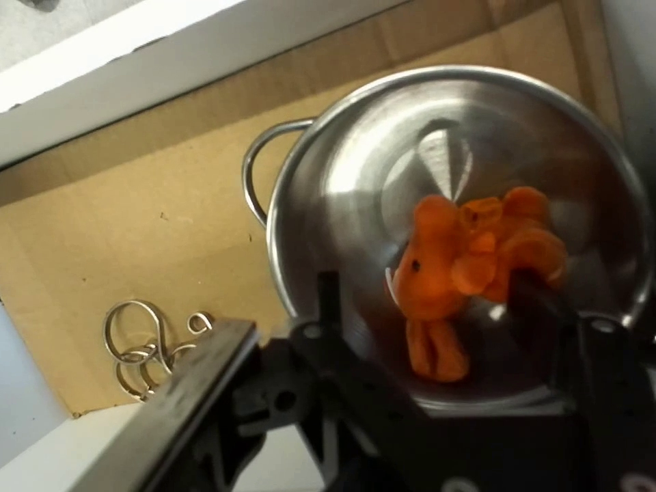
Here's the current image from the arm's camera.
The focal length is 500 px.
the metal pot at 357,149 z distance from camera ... 20 cm.
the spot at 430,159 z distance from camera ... 20 cm.
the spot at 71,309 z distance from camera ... 29 cm.
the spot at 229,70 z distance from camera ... 21 cm.
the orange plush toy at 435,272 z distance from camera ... 17 cm.
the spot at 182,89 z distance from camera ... 22 cm.
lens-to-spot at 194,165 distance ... 24 cm.
